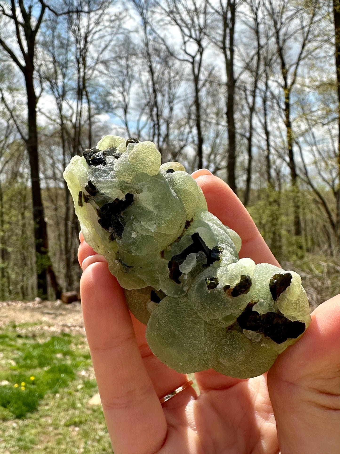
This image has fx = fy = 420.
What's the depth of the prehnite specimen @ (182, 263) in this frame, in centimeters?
11.7 cm
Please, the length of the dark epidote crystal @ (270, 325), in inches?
0.7 in
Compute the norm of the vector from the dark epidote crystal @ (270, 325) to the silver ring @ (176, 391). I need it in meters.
0.064 m
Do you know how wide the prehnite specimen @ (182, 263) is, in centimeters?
4.1 cm
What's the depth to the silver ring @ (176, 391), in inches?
6.3 in
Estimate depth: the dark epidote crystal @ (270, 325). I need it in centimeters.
11.2 cm
